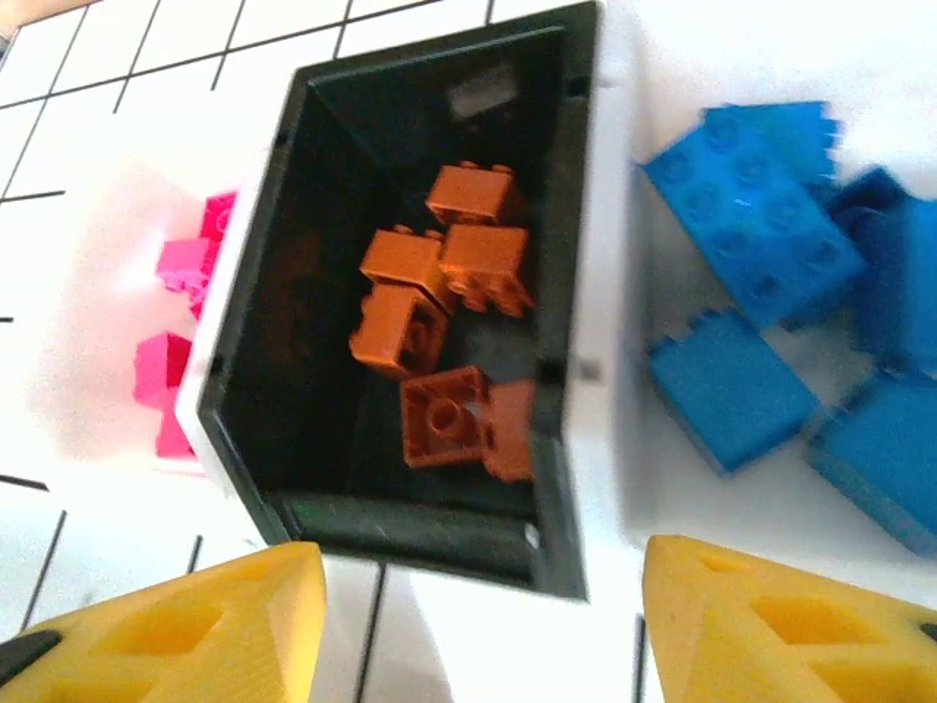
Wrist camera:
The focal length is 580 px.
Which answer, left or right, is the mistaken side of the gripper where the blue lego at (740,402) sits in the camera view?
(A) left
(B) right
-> A
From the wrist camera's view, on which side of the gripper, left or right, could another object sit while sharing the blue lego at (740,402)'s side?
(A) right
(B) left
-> A
